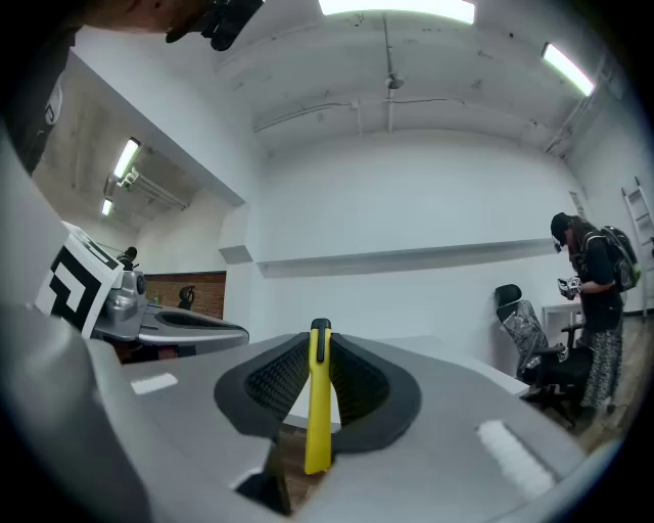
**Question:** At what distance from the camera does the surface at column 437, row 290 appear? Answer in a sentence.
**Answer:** That's 1099 millimeters.

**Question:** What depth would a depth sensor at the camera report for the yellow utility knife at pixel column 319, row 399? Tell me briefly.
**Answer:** Around 75 millimeters.

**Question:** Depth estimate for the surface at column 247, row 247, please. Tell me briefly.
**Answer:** 1338 millimeters.

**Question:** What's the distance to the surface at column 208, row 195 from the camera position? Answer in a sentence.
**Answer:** The camera is 2045 millimeters from the surface at column 208, row 195.

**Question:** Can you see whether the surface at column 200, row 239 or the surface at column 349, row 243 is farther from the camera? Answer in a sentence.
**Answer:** I think the surface at column 200, row 239.

